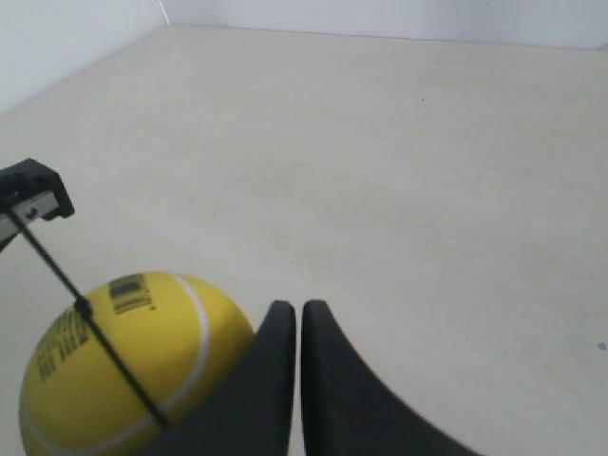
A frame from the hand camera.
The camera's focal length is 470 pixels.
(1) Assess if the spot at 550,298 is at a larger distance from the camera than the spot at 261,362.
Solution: yep
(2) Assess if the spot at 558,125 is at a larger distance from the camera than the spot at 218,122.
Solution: nope
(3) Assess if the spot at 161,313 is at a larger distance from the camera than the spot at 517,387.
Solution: nope
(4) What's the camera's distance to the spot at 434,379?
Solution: 26.2 centimeters
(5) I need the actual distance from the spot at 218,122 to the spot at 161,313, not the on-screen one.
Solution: 49.7 centimeters
